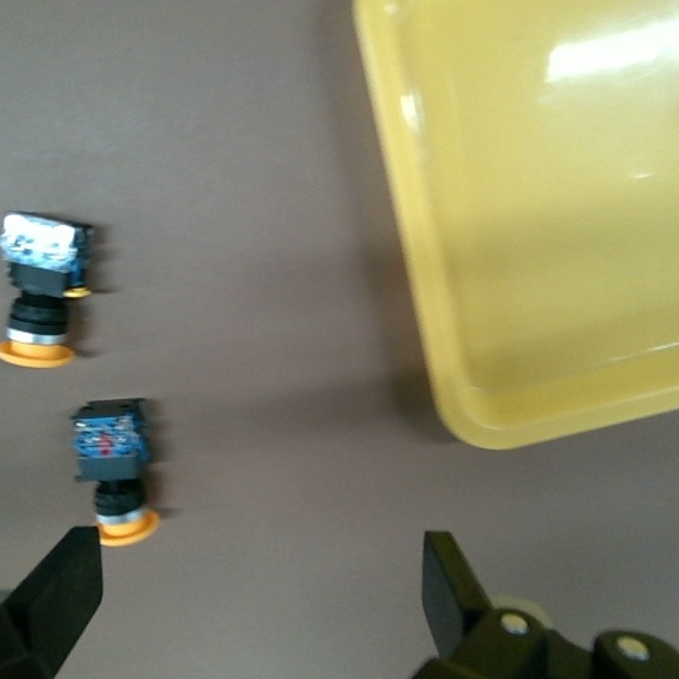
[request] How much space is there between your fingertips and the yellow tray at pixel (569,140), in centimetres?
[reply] About 25.7 centimetres from the yellow tray at pixel (569,140).
